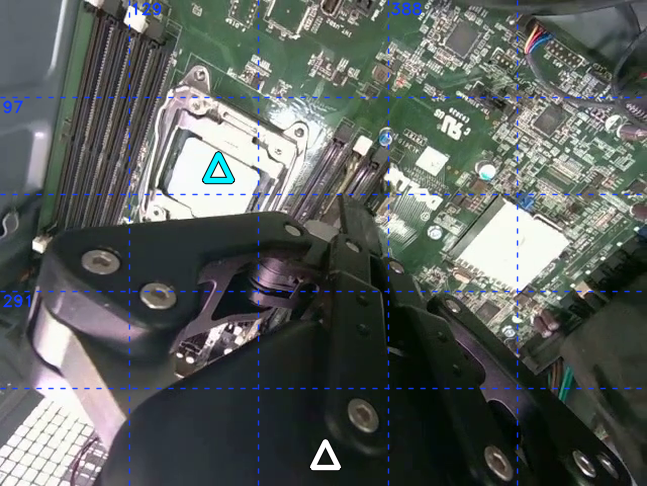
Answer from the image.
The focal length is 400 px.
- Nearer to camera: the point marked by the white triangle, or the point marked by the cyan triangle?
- Pretty sure it's the point marked by the white triangle.
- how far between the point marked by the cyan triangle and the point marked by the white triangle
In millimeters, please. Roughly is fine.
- That's roughly 177 millimeters.
